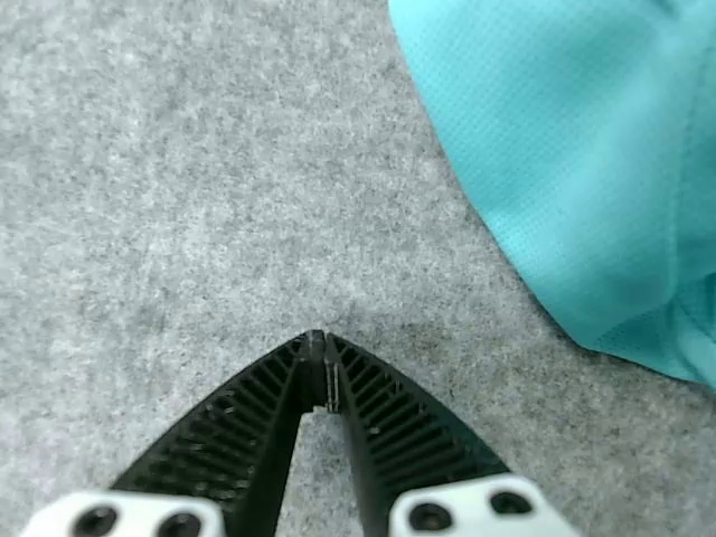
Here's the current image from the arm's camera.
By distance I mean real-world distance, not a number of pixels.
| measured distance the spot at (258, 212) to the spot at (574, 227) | 76mm. |
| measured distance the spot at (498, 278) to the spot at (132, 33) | 119mm. |
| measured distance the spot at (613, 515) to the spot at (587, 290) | 56mm. |
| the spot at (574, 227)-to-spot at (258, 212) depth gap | 25mm. |
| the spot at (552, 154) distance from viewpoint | 109mm. |
